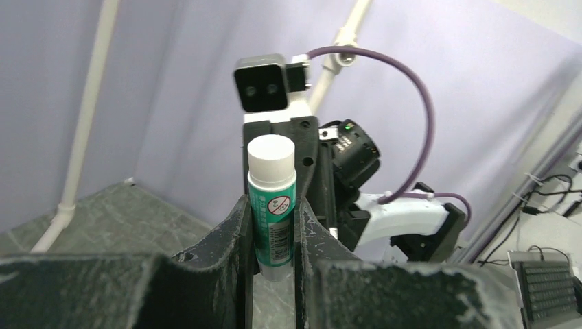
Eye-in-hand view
Is the point at x=135, y=58 at less than 1200 millimetres from the camera? (Y/N)
Y

Range to the point at x=253, y=188? Reply in plain English.
I'd estimate 117 millimetres.

Is the green glue stick located at x=273, y=218 further back in the scene than the point at x=518, y=244? (Y/N)
N

Does the point at x=342, y=282 appear deeper in the image than the point at x=550, y=84? (Y/N)
N

Is the point at x=327, y=89 more than 630 millimetres from where the picture was taken? (Y/N)
N

